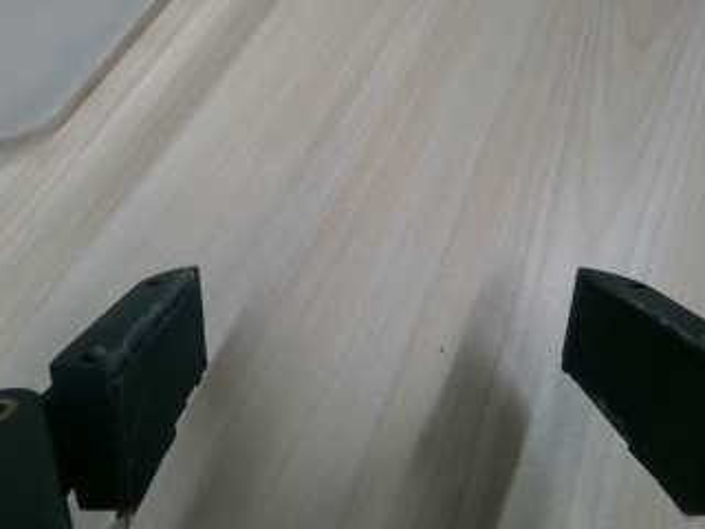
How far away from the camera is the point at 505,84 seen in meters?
0.154

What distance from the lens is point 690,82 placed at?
163mm

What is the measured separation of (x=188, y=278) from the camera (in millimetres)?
83

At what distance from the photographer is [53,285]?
11.4cm

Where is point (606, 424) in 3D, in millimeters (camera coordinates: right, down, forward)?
(60, 38, 114)

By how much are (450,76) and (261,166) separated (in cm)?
6.9

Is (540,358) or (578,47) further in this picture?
(578,47)

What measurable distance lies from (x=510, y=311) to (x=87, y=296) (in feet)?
0.344

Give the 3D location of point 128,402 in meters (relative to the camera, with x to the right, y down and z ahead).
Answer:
(-0.030, 0.018, 0.062)

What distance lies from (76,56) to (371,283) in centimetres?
10.6

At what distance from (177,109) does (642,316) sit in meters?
0.127

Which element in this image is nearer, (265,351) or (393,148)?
(265,351)

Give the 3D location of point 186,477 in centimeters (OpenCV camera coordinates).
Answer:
(-3.5, 4.5, 10.1)

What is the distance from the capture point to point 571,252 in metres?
0.132

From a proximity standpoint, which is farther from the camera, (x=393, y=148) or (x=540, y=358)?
(x=393, y=148)

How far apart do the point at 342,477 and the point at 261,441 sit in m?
0.019

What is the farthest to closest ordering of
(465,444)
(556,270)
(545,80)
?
(545,80)
(556,270)
(465,444)

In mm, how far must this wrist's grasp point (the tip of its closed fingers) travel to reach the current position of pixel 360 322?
10

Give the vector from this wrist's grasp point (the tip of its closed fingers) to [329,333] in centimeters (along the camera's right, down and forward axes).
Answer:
(-1.3, 0.9, 0.3)

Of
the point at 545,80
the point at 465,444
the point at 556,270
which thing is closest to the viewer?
the point at 465,444

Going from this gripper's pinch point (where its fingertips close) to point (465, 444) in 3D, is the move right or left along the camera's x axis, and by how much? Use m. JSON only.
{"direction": "right", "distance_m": 0.018}

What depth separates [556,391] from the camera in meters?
0.116

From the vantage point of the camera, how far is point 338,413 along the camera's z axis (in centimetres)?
10.9

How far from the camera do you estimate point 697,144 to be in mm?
152

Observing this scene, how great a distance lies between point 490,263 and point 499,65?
72mm

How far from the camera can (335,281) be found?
12.2 centimetres

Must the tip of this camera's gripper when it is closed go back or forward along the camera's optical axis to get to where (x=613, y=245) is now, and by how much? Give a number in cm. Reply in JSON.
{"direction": "forward", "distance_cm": 2.0}
